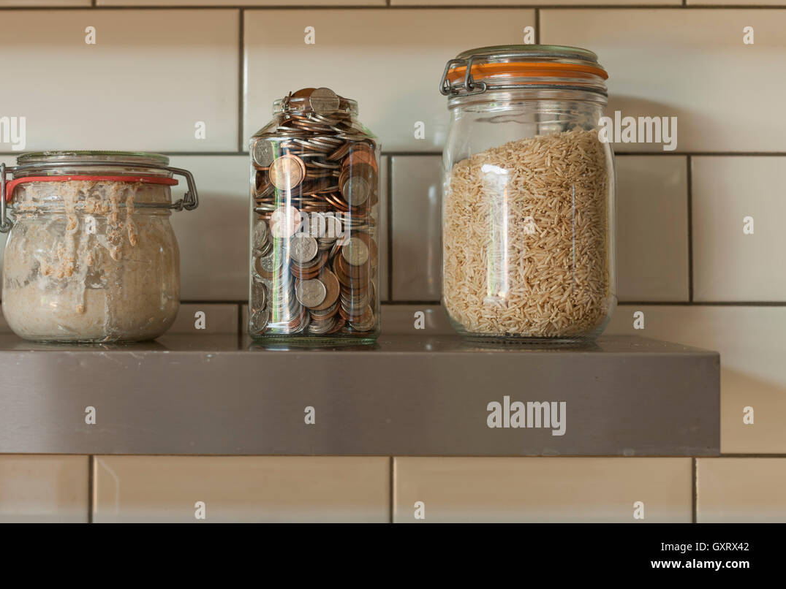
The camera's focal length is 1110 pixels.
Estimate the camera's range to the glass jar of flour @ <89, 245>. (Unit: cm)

72.4 cm.

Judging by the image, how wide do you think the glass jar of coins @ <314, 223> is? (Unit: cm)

8.1 cm.

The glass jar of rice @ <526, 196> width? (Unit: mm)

112 mm.

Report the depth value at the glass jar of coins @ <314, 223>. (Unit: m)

0.722 m.

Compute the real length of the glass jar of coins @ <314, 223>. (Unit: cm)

16.6 cm.

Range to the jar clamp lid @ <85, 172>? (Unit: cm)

73.6 cm.

